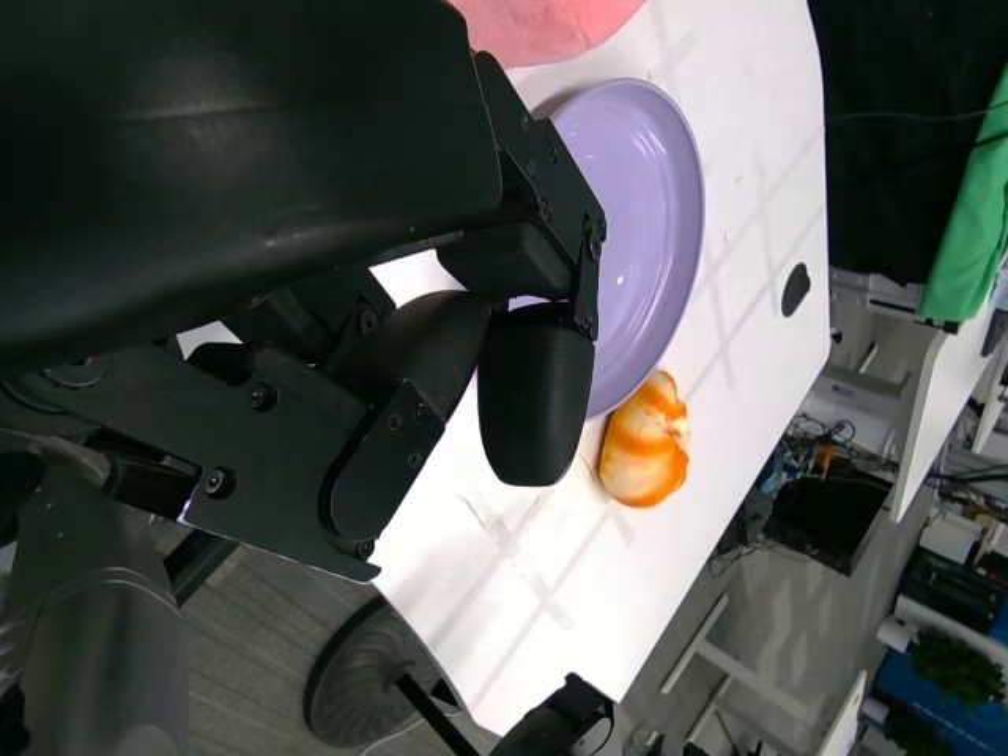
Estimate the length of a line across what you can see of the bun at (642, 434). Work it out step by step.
Real size ≈ 9.7 cm
Opposite edges: (642, 383), (642, 507)
Apparent size = 507 − 383 = 124 px
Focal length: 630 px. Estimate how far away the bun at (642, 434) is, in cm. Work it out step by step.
Depth = focal length × real size / apparent size = 630 × 9.7 / 124 = 49.3 cm
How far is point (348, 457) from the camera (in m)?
0.097
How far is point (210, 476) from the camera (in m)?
0.082
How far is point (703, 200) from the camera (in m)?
0.434
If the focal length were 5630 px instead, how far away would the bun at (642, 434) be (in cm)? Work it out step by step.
Depth = focal length × real size / apparent size = 5630 × 9.7 / 124 = 440.4 cm
